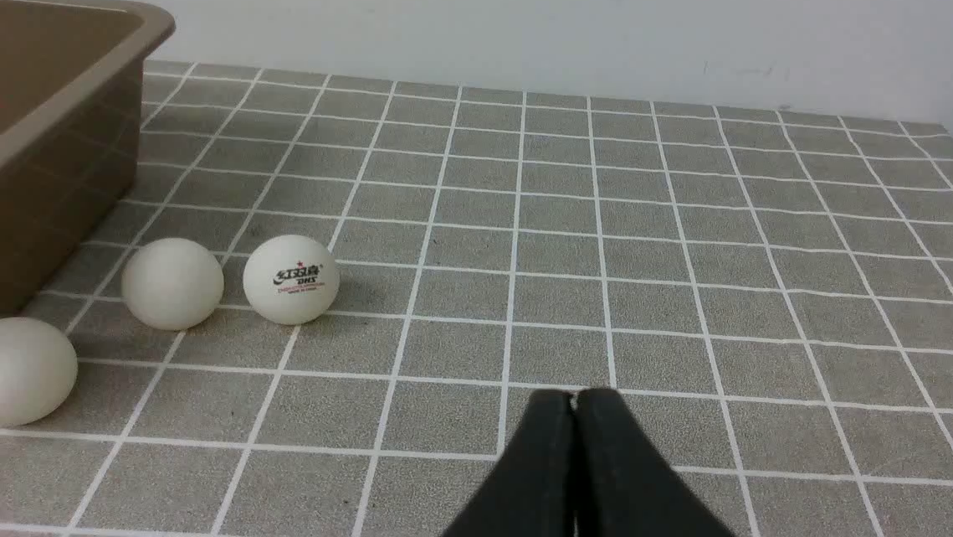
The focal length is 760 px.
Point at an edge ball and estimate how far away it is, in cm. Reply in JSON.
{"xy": [29, 383], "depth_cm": 27.5}
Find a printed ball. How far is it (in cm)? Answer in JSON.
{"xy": [290, 280], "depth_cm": 33.0}
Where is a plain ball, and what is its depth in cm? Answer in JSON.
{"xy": [172, 283], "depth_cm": 32.0}
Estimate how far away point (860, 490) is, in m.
0.303
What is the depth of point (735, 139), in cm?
53.5
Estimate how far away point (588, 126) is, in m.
0.533
